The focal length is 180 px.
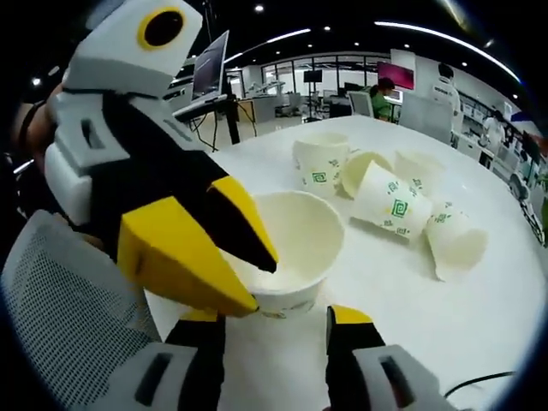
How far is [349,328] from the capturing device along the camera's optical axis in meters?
0.070

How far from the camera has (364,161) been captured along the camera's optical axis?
0.201m

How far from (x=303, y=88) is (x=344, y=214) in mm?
5851

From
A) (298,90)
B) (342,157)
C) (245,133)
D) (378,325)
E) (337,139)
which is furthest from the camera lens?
(298,90)

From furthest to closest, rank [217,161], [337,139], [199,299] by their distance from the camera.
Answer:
[217,161] → [337,139] → [199,299]

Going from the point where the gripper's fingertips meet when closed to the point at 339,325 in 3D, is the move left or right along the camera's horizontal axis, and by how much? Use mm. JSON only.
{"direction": "right", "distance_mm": 21}

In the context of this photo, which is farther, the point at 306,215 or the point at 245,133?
the point at 245,133

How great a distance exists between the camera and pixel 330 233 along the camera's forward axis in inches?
3.93

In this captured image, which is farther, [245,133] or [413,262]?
[245,133]

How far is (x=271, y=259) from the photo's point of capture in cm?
8.0

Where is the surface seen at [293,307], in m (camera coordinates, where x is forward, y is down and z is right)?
(0.090, 0.049, 0.010)

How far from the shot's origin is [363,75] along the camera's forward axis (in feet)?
10.774

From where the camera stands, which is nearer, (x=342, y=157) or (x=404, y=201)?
(x=404, y=201)

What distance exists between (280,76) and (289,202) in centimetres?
639.6

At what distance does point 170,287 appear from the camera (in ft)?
0.149

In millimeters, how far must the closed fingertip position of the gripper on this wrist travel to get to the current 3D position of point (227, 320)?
60

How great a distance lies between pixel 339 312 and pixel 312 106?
17.116ft

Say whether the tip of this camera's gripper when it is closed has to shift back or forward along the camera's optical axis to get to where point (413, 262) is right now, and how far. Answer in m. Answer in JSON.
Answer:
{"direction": "forward", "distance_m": 0.021}

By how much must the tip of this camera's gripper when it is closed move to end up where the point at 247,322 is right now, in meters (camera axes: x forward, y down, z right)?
(0.002, 0.030, -0.034)

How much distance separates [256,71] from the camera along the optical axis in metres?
4.548

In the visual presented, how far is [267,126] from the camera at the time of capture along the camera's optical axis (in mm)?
3729

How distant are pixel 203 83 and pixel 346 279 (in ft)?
2.401

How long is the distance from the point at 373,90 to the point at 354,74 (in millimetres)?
3360

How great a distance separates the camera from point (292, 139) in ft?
1.572

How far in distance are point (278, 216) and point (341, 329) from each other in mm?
80

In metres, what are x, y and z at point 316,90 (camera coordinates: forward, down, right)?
(4.086, -3.666, 1.179)

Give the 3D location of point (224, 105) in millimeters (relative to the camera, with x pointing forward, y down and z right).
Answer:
(569, -430, -191)
